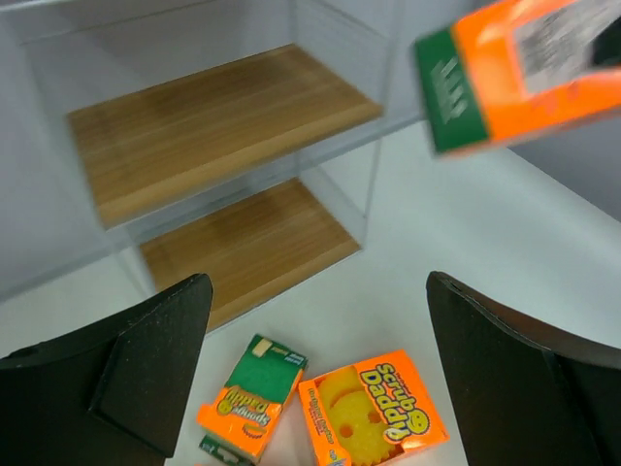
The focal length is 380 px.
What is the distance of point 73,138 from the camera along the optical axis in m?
0.380

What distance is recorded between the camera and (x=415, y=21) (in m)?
0.663

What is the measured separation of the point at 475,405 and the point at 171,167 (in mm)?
320

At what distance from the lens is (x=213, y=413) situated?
0.399 meters

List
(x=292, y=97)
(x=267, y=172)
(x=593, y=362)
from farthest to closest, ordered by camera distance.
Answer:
(x=267, y=172), (x=292, y=97), (x=593, y=362)

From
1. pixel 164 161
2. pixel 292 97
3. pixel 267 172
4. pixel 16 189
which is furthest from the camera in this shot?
pixel 267 172

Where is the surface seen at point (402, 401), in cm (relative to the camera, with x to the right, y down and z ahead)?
(9.5, 18.4, 41.4)

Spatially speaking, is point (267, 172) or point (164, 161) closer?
point (164, 161)

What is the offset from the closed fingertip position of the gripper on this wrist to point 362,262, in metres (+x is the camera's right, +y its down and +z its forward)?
(0.071, 0.025, 0.433)

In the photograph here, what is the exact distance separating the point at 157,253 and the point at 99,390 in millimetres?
539

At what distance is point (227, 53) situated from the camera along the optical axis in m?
0.485

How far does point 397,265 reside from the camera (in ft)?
1.900

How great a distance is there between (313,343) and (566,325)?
34.7 centimetres

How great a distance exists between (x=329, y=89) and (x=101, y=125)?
24.5 centimetres

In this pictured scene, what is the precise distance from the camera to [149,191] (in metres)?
0.328

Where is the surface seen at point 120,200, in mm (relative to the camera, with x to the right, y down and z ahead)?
(-167, -28, 323)

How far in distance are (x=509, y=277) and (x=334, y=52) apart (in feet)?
1.420

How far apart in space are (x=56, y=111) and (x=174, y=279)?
10.08 inches

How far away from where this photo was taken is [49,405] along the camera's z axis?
6.3 cm

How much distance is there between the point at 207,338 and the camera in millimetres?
505

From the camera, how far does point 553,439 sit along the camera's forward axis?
0.229 feet

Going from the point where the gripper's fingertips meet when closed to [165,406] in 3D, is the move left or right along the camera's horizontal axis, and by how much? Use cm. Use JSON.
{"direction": "left", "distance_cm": 4.4}

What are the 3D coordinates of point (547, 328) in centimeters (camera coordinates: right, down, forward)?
(5.5, 2.2, 8.8)

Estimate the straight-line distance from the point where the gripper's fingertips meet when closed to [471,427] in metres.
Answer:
0.071

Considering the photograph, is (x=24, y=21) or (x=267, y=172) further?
(x=267, y=172)

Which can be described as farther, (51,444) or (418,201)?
(418,201)

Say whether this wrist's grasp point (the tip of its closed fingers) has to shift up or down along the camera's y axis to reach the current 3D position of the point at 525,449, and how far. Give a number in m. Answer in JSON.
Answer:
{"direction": "down", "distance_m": 0.027}
